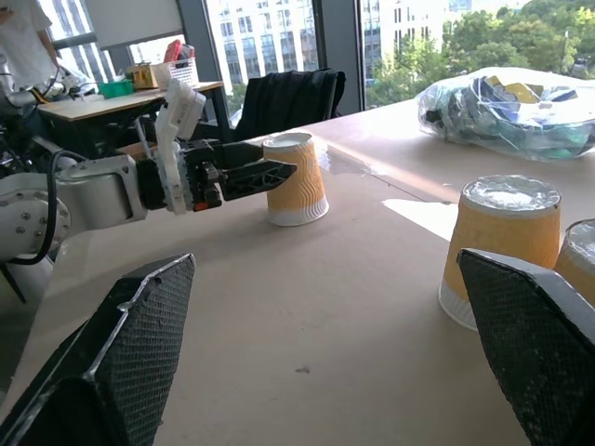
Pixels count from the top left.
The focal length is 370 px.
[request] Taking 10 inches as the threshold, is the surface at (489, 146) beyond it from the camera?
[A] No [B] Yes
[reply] B
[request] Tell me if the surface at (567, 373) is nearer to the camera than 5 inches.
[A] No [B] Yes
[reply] B
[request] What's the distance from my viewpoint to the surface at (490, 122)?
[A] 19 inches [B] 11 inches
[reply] A
